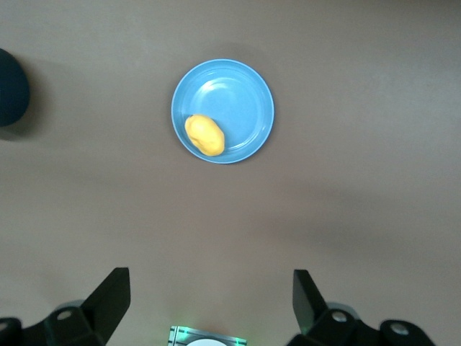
Which of the plate @ (238, 101) or the potato @ (205, 135) would be the wrong answer to 'which is bigger in real life?'
The potato
Suppose the potato @ (205, 135) exactly fills one box and the plate @ (238, 101) exactly fills another. Which box holds the potato @ (205, 135), the bigger box or the smaller box?
The smaller box
